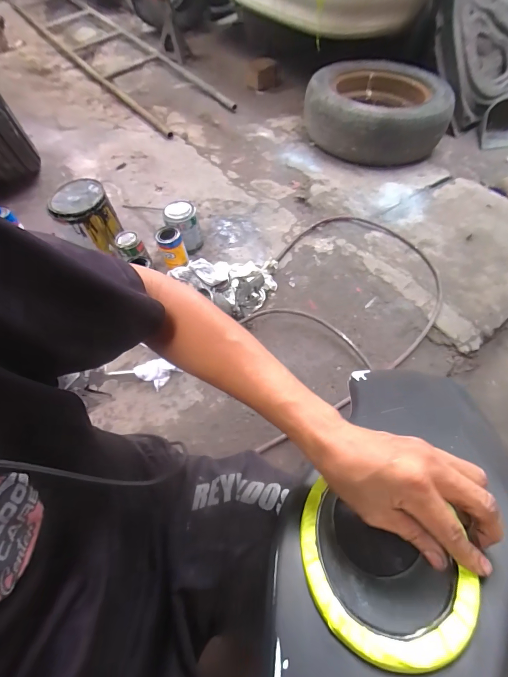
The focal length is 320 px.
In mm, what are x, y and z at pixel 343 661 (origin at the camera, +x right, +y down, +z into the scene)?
(65, 234, 216)

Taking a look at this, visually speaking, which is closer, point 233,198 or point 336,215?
point 336,215

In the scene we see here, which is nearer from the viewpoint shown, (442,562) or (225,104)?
(442,562)

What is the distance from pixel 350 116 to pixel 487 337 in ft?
3.00

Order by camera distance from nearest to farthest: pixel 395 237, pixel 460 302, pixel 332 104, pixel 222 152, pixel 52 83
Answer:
pixel 460 302 < pixel 395 237 < pixel 332 104 < pixel 222 152 < pixel 52 83

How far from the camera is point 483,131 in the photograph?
1408 mm

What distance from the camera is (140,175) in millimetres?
1312

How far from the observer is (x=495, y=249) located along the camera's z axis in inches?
39.60

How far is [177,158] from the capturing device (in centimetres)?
139.6

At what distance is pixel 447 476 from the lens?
0.752ft

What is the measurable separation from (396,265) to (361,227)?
0.626 ft

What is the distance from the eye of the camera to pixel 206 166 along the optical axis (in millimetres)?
1349

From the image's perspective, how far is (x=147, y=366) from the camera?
0.83 metres

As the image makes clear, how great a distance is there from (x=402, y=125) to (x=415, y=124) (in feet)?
0.16

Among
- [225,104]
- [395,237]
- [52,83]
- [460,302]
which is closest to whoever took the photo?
[460,302]

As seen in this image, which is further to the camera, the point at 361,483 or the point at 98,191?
the point at 98,191

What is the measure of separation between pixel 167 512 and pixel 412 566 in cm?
25.3

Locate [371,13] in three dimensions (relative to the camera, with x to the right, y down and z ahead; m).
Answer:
(0.474, -1.286, 1.308)

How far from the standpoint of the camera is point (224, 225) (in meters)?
1.15

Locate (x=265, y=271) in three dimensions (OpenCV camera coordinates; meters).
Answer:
(0.037, -0.195, 0.956)

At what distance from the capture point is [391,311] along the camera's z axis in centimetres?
91.5

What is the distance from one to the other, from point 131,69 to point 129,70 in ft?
0.10

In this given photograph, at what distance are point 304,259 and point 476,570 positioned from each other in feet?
2.99
